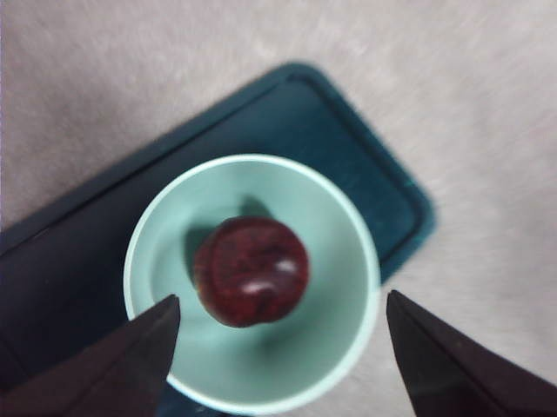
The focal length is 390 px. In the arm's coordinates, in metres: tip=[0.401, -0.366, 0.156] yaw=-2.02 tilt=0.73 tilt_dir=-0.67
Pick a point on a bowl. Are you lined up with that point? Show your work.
Bowl: at (327, 343)
Spot straight below the gripper: (259, 321)
Error right in the image ≈ 0.036 m
Error up in the image ≈ -0.010 m
Image right, in the arm's axes = (cos(yaw), sin(yaw)) = (cos(-2.02), sin(-2.02)) = (-0.434, -0.901)
Image up, in the arm's axes = (-sin(yaw), cos(yaw)) = (0.901, -0.434)
Move = error right * image right + error up * image up = 0.036 * (-0.434, -0.901) + (-0.010) * (0.901, -0.434) = (-0.025, -0.028) m
New position = tip + move = (0.401, -0.366) + (-0.025, -0.028) = (0.376, -0.394) m
Length of the move = sqrt((-0.025)^2 + (-0.028)^2) = 0.038 m
Lined up (within 0.02 m)? 0.038 >= 0.02, so no
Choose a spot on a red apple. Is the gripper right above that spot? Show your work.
Red apple: at (250, 264)
Spot straight below the gripper: (259, 321)
Error right in the image ≈ -0.006 m
Error up in the image ≈ 0.025 m
Image right, in the arm's axes = (cos(yaw), sin(yaw)) = (cos(-2.02), sin(-2.02)) = (-0.434, -0.901)
Image up, in the arm's axes = (-sin(yaw), cos(yaw)) = (0.901, -0.434)
Move = error right * image right + error up * image up = -0.006 * (-0.434, -0.901) + 0.025 * (0.901, -0.434) = (0.025, -0.005) m
New position = tip + move = (0.401, -0.366) + (0.025, -0.005) = (0.426, -0.371) m
Length of the move = sqrt(0.025^2 + (-0.005)^2) = 0.025 m
Lined up (within 0.02 m)? 0.025 >= 0.02, so no
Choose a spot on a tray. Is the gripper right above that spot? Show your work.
Tray: at (61, 255)
Spot straight below the gripper: (259, 321)
Error right in the image ≈ -0.108 m
Error up in the image ≈ 0.038 m
Image right, in the arm's axes = (cos(yaw), sin(yaw)) = (cos(-2.02), sin(-2.02)) = (-0.434, -0.901)
Image up, in the arm's axes = (-sin(yaw), cos(yaw)) = (0.901, -0.434)
Move = error right * image right + error up * image up = -0.108 * (-0.434, -0.901) + 0.038 * (0.901, -0.434) = (0.081, 0.081) m
New position = tip + move = (0.401, -0.366) + (0.081, 0.081) = (0.482, -0.285) m
Length of the move = sqrt(0.081^2 + 0.081^2) = 0.115 m
Lined up (within 0.02 m)? 0.115 >= 0.02, so no
